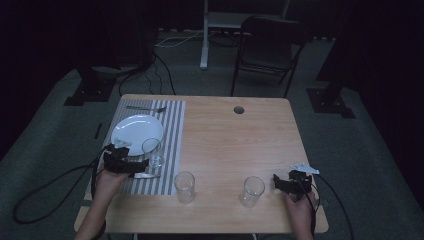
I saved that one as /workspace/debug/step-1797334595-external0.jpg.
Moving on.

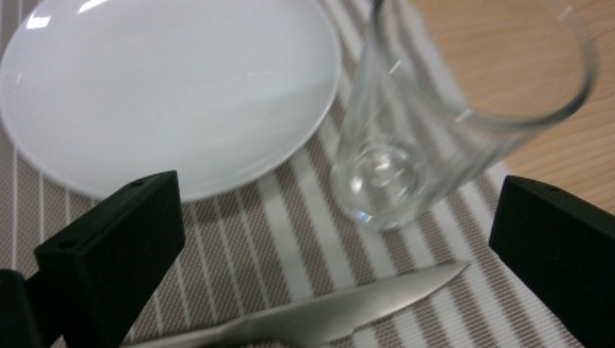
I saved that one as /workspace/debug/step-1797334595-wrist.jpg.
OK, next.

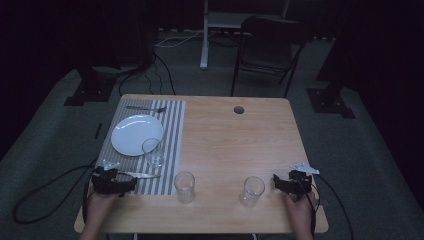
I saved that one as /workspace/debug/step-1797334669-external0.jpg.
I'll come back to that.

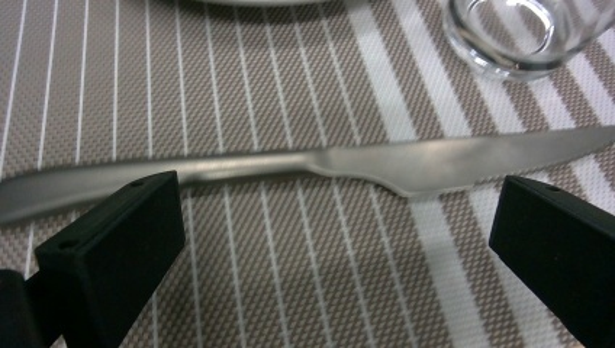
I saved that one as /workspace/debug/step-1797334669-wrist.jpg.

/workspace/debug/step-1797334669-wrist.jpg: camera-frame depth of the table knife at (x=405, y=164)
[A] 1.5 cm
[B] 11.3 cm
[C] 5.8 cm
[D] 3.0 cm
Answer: [B]
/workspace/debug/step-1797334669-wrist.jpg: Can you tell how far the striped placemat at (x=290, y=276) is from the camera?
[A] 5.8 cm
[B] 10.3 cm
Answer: [B]
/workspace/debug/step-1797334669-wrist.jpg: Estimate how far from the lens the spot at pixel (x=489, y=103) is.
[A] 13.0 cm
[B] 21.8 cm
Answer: [A]
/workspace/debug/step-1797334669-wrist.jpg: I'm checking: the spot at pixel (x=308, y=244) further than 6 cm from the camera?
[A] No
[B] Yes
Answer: [B]
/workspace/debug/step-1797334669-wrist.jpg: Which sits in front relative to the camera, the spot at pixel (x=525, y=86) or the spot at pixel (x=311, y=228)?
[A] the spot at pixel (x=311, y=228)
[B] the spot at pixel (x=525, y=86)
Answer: [A]
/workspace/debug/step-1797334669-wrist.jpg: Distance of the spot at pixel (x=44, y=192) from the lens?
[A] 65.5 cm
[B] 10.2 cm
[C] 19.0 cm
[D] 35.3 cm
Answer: [B]
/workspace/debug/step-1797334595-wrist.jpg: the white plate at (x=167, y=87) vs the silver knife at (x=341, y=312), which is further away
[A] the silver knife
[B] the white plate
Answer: [B]
